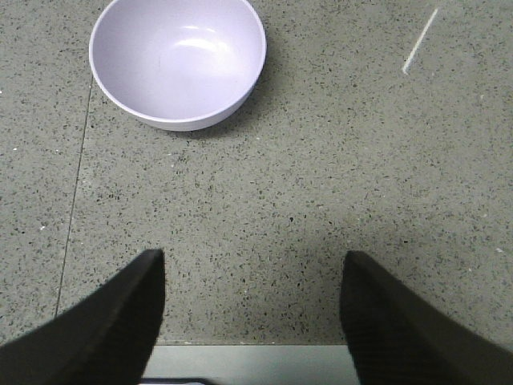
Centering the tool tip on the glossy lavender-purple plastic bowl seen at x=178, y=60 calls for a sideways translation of 6.5 centimeters left.
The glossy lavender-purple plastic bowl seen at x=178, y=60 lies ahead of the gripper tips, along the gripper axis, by 26.4 centimeters.
